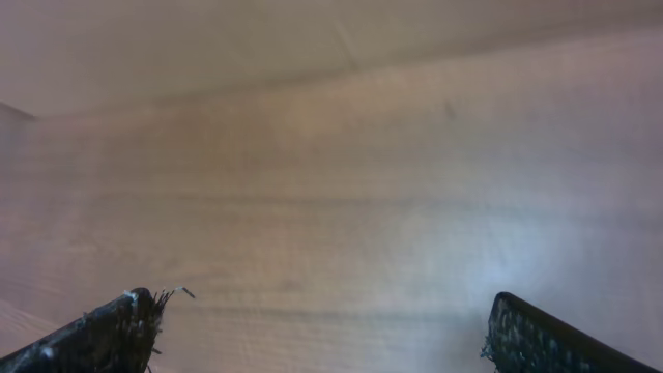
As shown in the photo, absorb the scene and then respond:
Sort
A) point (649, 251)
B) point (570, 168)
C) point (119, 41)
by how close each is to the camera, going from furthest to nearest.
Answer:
point (119, 41) → point (570, 168) → point (649, 251)

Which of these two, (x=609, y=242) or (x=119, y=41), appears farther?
(x=119, y=41)

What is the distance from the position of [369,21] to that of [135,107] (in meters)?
0.47

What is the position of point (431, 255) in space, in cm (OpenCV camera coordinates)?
(9.1, 6.2, 29.7)

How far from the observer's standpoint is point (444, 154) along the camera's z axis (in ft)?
1.05

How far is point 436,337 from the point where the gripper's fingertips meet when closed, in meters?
0.22

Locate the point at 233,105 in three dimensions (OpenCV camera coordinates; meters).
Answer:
(-0.137, -0.115, 0.483)

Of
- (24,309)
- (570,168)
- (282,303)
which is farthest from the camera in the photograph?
(24,309)

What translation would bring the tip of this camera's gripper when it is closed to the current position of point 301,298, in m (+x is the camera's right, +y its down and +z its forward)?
(-0.027, 0.080, 0.245)

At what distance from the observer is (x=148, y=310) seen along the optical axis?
0.284 ft

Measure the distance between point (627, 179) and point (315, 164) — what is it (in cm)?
27.6

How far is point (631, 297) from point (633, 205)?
0.07 meters

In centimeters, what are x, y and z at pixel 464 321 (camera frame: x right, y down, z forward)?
(11.0, 11.0, 26.9)

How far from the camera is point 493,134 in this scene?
1.004 ft

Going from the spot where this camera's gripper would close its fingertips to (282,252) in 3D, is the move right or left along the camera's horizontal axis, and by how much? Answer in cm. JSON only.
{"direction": "left", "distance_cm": 5.0}

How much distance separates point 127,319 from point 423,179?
283 millimetres

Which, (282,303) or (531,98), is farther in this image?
(282,303)

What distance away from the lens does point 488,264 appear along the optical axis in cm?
27.4

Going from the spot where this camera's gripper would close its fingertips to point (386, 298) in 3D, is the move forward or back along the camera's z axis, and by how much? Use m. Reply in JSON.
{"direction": "forward", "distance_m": 0.207}

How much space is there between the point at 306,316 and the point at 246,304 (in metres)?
0.08

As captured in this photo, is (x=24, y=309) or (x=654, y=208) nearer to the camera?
(x=654, y=208)

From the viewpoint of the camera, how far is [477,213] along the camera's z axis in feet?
0.95

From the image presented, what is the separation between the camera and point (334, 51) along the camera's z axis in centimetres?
38.5

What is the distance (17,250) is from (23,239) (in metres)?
0.02

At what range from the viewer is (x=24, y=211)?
26.24 inches

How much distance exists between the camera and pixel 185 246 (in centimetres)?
43.7

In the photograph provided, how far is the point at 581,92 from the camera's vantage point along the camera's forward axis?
11.17 inches
